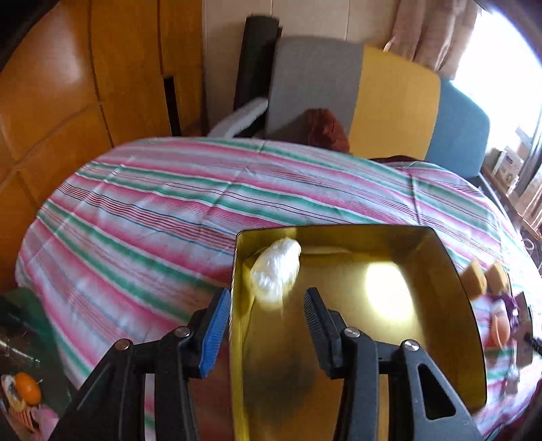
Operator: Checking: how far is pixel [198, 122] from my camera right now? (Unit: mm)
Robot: 1079
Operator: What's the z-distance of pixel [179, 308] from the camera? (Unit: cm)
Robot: 21.6
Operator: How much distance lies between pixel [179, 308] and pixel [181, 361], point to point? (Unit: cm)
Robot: 17.5
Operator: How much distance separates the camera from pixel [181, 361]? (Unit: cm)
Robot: 6.0
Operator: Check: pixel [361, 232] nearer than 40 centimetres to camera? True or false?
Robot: true
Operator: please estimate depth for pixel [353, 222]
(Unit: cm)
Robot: 30.4
